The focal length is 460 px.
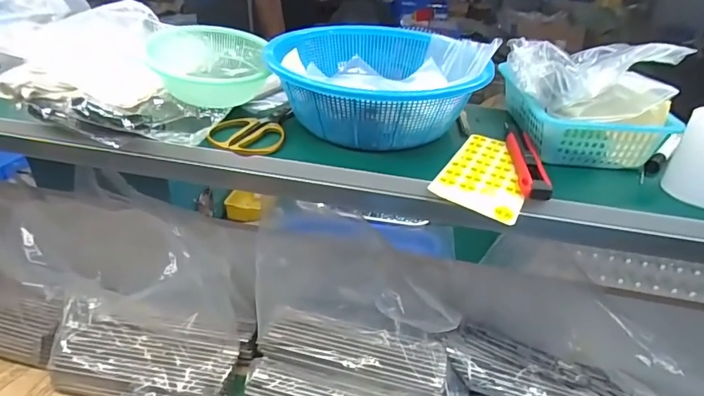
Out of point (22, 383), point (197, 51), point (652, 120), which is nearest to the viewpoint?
point (652, 120)

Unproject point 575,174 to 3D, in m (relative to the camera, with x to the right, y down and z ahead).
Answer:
(0.269, -0.028, 0.554)

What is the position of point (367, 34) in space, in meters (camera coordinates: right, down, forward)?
(0.023, -0.243, 0.684)

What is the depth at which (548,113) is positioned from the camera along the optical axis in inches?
20.27

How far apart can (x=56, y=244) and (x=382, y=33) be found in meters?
0.62

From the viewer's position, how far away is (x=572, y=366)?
739mm

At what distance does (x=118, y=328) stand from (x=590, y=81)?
76.6 centimetres

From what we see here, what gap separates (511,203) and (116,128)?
441 millimetres

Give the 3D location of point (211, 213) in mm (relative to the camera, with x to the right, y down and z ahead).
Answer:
(-335, 37, 1095)

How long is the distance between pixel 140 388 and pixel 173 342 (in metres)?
0.08

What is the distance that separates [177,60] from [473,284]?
1.815ft

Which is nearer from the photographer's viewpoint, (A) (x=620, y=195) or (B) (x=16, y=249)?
(A) (x=620, y=195)

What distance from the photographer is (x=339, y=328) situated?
2.379 ft

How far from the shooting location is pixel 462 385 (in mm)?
685

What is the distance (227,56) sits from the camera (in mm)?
700

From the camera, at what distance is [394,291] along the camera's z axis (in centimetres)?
66.6

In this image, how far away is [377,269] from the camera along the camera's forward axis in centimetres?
66.9

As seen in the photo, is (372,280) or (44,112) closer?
(44,112)

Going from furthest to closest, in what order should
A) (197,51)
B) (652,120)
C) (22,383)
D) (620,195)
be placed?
(22,383) > (197,51) > (620,195) > (652,120)

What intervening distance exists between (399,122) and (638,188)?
29.6cm

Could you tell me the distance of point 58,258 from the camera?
29.94 inches

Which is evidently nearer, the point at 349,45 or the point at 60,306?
the point at 349,45

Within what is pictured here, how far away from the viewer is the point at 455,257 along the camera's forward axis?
716 millimetres
